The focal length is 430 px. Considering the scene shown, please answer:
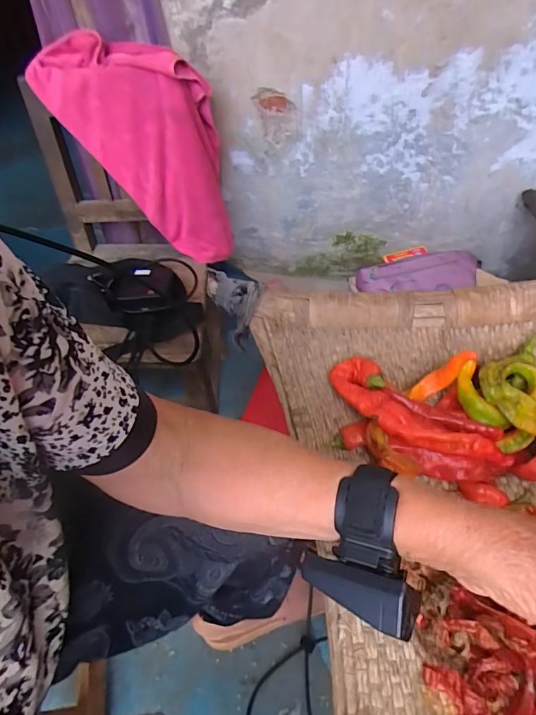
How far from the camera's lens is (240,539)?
0.338 meters

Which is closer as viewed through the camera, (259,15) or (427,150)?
(259,15)

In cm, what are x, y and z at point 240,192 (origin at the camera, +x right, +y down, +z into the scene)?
(-5.9, -35.1, 92.5)

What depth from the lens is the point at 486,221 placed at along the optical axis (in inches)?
37.57

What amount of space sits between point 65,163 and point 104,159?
0.273 feet

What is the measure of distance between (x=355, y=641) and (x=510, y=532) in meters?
0.156

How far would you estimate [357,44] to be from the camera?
756 millimetres

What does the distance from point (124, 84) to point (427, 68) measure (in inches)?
19.85

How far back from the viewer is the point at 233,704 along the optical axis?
1.999ft

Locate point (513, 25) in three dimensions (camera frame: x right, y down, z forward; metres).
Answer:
(0.380, -0.513, 0.672)

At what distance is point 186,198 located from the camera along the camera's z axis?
0.766m

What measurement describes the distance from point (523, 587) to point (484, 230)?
932 mm

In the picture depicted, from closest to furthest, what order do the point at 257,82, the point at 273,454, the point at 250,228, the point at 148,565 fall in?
the point at 273,454
the point at 148,565
the point at 257,82
the point at 250,228

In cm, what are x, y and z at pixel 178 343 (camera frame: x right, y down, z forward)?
(-13.6, -2.1, 66.2)

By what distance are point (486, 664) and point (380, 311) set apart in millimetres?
310

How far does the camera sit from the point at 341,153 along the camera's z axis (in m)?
0.865

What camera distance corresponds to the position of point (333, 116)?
2.667 ft

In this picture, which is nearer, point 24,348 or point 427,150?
point 24,348

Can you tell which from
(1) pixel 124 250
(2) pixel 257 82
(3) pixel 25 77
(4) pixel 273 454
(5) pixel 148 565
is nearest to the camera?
(4) pixel 273 454

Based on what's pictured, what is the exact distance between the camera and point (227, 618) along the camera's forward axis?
1.657 ft

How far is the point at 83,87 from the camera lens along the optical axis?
69.1 centimetres

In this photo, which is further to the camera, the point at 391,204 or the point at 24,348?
the point at 391,204

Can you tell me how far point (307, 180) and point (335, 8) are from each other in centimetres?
28.3
